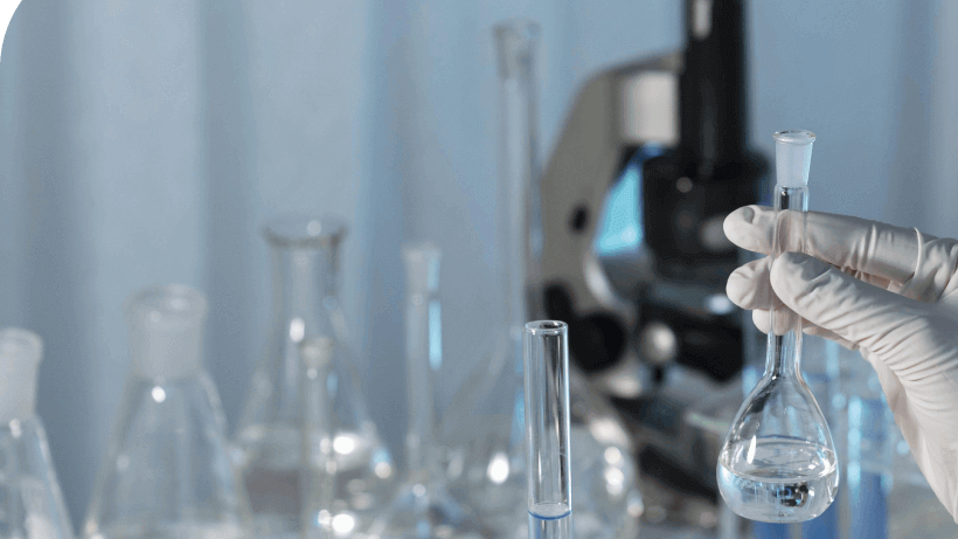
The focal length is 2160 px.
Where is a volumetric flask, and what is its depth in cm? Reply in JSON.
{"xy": [783, 402], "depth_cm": 73.1}
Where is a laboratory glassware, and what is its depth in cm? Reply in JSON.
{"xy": [176, 474], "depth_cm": 95.8}
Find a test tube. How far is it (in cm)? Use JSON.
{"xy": [549, 504], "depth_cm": 71.9}
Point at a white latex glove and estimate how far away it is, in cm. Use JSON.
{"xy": [943, 381], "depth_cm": 75.3}
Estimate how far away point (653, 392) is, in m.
1.156
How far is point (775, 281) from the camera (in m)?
0.727
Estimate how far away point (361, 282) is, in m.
1.280
